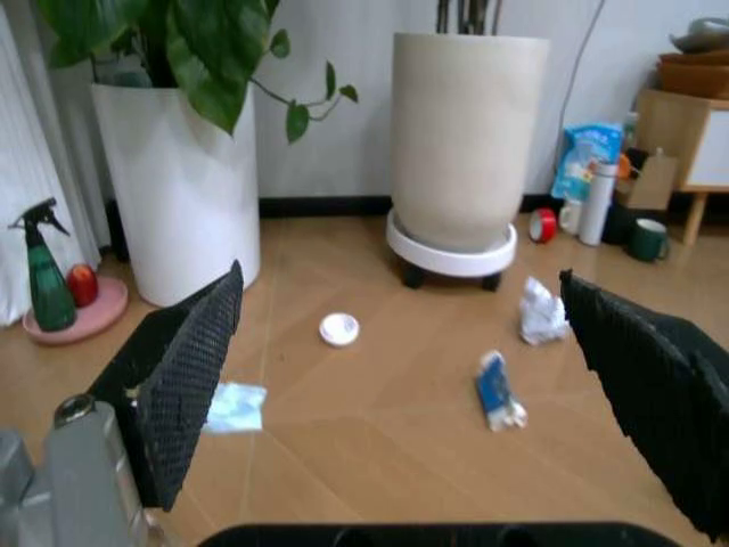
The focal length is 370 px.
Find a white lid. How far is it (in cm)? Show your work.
Position in the image: (338, 328)
Opposite edges: (318, 329), (359, 329)
Apparent size = 359 − 318 = 41 px
True size ≈ 10.2 cm
Depth = focal length × true size / apparent size = 370 × 10.2 / 41 = 92.0 cm
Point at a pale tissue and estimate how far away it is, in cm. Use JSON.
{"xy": [235, 406], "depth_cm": 74.8}
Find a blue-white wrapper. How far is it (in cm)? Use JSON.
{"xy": [497, 393], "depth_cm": 74.3}
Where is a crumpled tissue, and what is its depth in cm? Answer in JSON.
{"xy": [540, 316], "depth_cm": 90.6}
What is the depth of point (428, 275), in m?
1.16
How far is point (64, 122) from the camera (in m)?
0.99
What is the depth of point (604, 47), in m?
1.40
